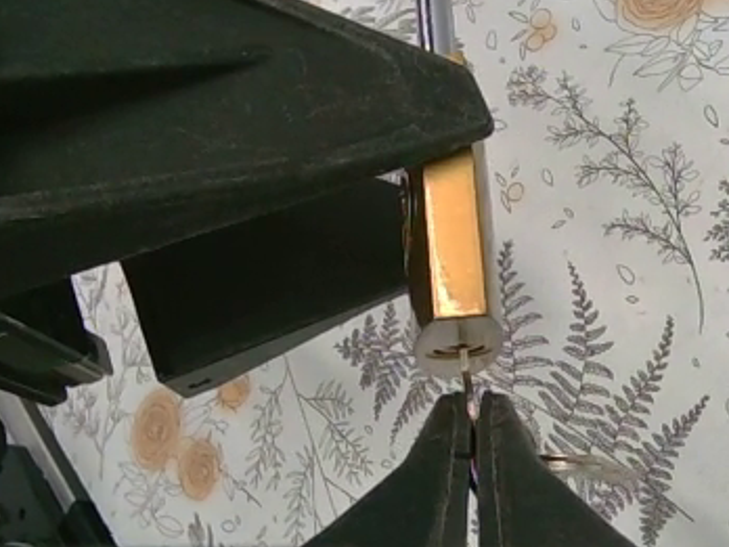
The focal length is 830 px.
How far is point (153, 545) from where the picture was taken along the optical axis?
0.408 metres

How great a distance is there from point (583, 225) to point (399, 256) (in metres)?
0.117

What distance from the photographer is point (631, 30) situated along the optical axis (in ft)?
0.955

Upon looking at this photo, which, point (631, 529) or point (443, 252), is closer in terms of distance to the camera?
point (443, 252)

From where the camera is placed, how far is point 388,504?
9.3 cm

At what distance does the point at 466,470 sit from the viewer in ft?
0.346

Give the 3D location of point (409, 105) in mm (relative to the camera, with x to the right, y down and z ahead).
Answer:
(7, -26, 128)

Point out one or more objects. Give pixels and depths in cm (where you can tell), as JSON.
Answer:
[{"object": "keyhole cylinder", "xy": [457, 342], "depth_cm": 13.7}, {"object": "key ring", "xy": [587, 468]}]

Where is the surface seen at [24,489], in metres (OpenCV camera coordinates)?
(-0.180, 0.116, 0.465)

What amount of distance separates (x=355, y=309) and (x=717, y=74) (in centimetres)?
15.9

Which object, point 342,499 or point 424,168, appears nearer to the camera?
point 424,168

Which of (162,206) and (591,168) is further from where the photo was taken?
(591,168)

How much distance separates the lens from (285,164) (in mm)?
122

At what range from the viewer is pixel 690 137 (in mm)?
264

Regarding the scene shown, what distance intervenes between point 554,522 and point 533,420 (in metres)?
0.196

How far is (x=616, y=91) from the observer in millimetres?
288

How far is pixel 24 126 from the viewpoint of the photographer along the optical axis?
0.415ft

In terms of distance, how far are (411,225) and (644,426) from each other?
0.486 ft
